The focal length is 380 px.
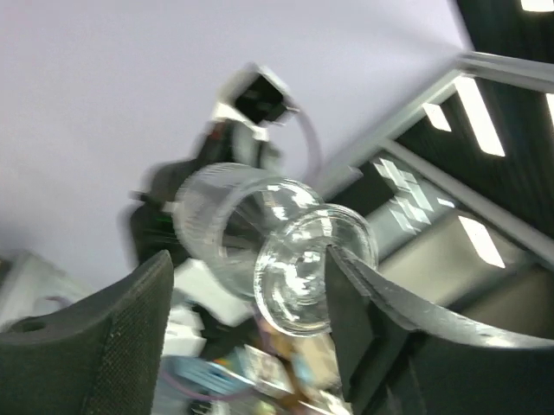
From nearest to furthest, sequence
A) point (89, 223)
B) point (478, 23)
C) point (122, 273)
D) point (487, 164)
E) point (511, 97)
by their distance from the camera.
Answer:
1. point (89, 223)
2. point (122, 273)
3. point (478, 23)
4. point (511, 97)
5. point (487, 164)

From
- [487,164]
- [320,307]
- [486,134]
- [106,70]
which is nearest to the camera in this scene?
[320,307]

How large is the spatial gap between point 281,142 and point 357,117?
0.532 ft

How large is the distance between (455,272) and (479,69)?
356.8 cm

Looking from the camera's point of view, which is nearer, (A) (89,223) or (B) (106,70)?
(B) (106,70)

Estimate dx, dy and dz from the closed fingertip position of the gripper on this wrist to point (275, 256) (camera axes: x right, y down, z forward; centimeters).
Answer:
(0.9, 0.1, 1.0)

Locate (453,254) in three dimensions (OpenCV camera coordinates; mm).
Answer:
(1803, 485, 3949)

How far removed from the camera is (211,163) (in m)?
0.30

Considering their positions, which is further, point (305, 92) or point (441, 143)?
point (441, 143)

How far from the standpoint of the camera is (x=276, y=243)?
15.9cm

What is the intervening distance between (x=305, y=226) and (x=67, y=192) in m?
0.67

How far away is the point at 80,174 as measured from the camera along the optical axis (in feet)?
2.22

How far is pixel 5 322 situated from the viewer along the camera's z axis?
57.5 cm

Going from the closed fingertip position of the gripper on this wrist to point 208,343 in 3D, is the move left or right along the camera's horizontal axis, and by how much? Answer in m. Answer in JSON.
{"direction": "left", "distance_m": 0.086}

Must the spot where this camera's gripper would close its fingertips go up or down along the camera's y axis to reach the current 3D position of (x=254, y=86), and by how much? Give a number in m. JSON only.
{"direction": "up", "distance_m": 0.133}

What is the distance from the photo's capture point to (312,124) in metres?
0.75

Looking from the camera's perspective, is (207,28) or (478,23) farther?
(478,23)

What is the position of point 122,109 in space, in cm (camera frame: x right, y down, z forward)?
(-27.3, -17.4, 64.2)

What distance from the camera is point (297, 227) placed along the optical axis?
16.4cm

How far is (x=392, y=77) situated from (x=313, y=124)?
17.9 centimetres

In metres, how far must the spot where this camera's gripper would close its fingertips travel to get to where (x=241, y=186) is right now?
0.04

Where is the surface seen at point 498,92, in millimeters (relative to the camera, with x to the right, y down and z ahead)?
(1704, -893, 2979)

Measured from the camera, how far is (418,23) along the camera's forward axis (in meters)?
0.71

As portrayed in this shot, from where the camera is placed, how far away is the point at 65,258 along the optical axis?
0.75 m

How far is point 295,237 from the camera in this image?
0.537 feet

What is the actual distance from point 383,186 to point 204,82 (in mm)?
501

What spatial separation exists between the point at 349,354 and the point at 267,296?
53 mm
